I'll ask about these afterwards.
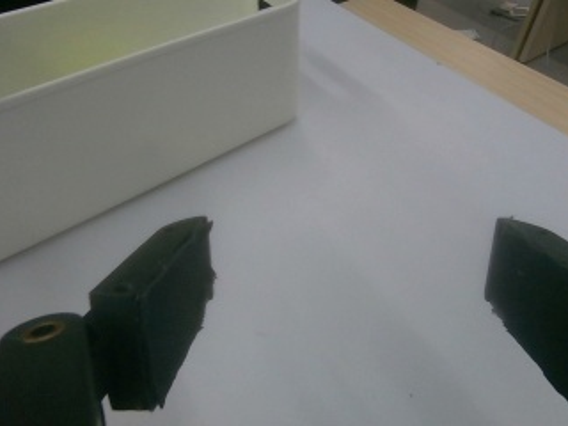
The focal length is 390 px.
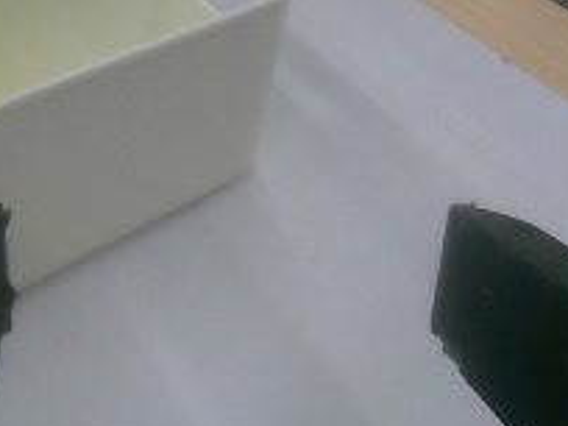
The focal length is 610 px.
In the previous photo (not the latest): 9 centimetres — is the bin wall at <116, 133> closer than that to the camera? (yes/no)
No.
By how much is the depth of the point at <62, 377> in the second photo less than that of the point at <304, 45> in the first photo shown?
18.3 centimetres.
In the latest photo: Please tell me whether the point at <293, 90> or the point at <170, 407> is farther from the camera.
The point at <293, 90>.
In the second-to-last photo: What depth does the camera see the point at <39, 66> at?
26.5 centimetres.
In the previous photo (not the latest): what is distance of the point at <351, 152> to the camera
28.8 centimetres.
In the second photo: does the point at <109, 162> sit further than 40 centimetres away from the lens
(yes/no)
No.
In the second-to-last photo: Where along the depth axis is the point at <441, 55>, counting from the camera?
40.8 centimetres.
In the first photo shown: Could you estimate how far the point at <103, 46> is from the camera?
27.9 centimetres.
